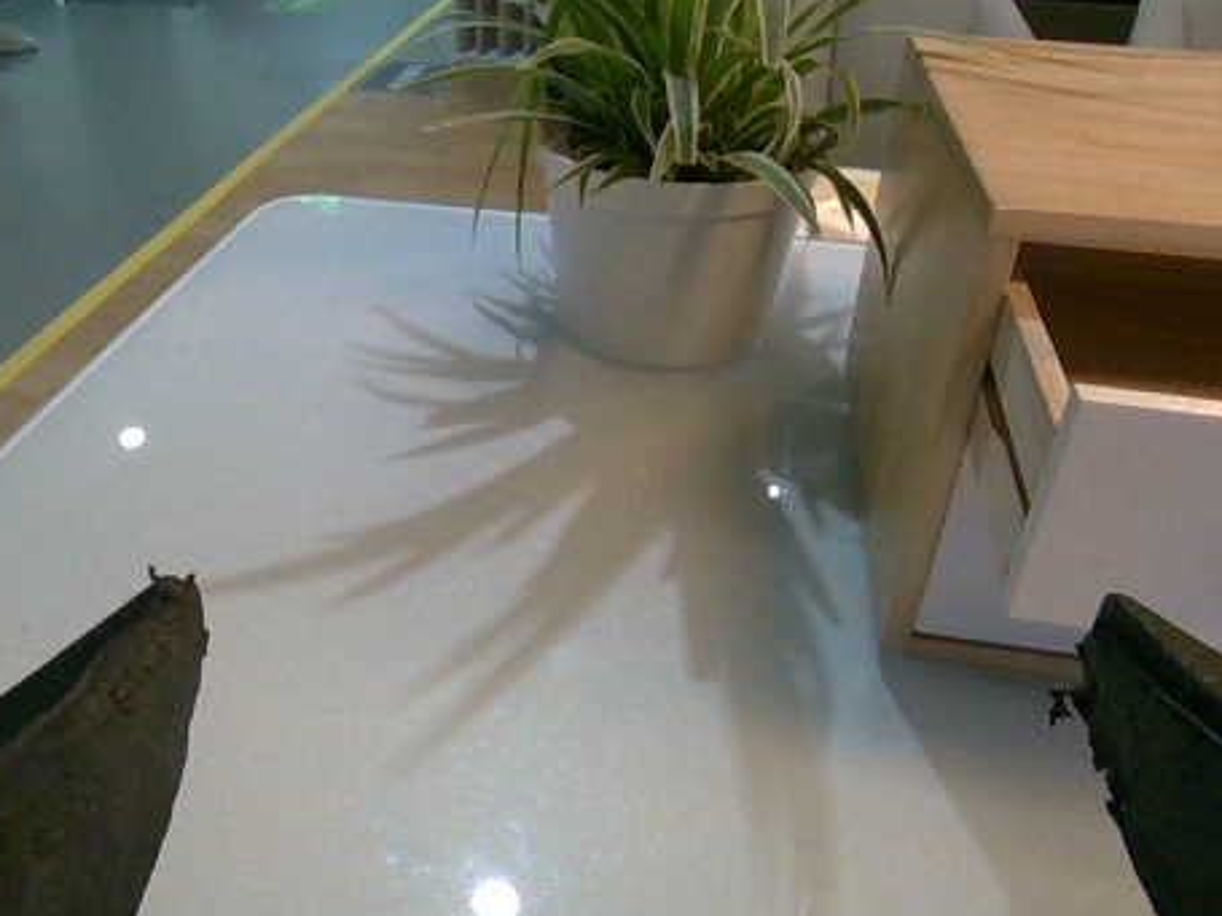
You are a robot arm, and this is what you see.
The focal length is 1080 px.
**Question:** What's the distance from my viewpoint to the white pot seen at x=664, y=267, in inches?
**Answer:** 24.8 in

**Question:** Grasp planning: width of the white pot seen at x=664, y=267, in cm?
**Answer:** 14.0 cm

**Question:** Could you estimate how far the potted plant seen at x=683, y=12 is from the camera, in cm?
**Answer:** 55.5 cm

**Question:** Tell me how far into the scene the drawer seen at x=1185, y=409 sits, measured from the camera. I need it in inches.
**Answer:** 10.9 in

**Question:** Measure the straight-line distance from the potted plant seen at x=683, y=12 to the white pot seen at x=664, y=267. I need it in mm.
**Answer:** 145 mm

